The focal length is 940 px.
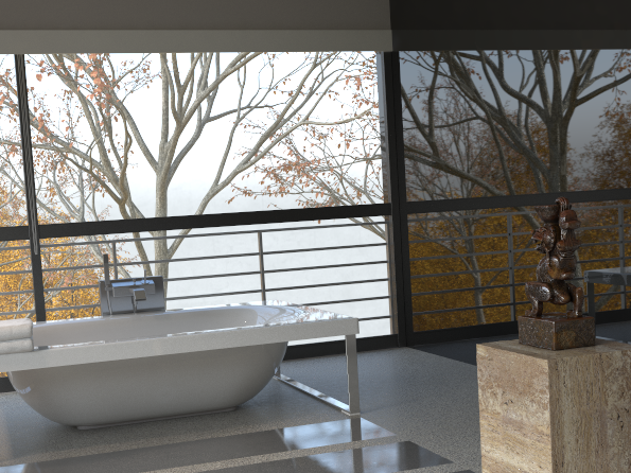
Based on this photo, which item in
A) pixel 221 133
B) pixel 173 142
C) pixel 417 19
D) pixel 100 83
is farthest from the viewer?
pixel 173 142

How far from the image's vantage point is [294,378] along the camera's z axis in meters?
6.00

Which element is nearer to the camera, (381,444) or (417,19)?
(381,444)

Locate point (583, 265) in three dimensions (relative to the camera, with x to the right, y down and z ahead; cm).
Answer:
(140, 16, 498)

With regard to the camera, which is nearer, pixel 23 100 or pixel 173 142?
pixel 23 100

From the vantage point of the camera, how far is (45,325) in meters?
5.42

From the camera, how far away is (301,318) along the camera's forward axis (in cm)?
495

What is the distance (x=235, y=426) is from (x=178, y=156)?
1526cm

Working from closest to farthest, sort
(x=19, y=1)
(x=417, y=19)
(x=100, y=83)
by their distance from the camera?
1. (x=19, y=1)
2. (x=417, y=19)
3. (x=100, y=83)

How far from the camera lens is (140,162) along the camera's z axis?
26.3 ft

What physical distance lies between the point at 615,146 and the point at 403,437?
5.79 feet

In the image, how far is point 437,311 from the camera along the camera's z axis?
6.54 metres

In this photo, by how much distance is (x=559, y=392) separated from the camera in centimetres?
222

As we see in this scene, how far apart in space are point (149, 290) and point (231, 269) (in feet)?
8.22

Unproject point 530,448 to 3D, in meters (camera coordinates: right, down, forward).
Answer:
(0.53, 0.52, 2.29)

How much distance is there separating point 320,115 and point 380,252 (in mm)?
1425

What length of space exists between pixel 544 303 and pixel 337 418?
1403 mm

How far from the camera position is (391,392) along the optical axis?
17.6 ft

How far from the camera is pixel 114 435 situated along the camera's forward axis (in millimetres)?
4677

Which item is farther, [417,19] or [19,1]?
[417,19]

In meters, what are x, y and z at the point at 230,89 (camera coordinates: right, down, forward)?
(-0.76, -1.31, 8.48)

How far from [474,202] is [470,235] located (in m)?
0.23

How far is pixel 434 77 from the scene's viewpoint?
20.9 feet
